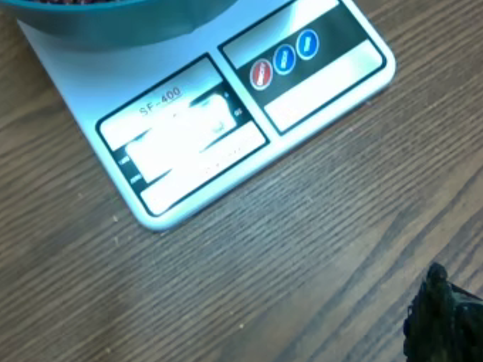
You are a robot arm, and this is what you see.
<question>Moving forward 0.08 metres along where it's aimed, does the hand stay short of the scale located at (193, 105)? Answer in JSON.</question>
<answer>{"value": true}</answer>
